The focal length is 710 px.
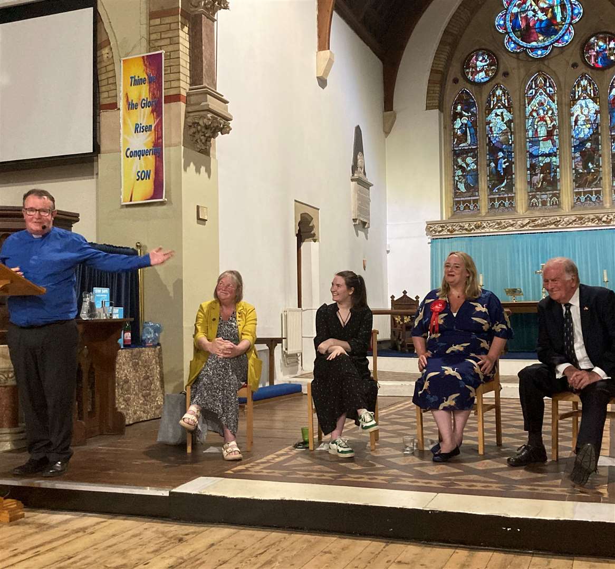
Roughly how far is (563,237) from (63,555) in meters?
11.9

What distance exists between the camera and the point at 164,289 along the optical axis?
6488 mm

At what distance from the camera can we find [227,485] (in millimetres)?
3402

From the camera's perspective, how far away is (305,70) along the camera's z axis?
32.6ft

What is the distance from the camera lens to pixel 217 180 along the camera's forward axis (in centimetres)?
720

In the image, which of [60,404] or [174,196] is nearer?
[60,404]

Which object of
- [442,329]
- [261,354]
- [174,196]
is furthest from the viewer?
[261,354]

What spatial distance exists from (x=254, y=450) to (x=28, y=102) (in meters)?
4.36

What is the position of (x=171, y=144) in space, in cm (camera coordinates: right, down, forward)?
(-125, -128, 648)

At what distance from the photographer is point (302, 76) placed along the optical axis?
32.2 ft

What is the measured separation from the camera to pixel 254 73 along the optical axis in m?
8.27

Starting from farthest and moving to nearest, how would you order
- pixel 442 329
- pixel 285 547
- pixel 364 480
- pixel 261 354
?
1. pixel 261 354
2. pixel 442 329
3. pixel 364 480
4. pixel 285 547

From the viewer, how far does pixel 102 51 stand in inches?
265

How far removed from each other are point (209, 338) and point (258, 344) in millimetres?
3622

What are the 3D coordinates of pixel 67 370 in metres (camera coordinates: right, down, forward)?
(-1.31, 0.47, 3.86)

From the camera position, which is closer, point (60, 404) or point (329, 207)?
point (60, 404)

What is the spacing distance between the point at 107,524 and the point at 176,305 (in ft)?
10.9

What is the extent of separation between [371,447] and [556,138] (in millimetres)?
10871

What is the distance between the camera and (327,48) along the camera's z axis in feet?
34.4

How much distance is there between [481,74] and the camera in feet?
46.3

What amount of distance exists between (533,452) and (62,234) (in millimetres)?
2835

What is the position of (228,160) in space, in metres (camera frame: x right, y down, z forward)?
(-0.84, -1.32, 7.55)

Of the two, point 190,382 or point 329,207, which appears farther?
point 329,207
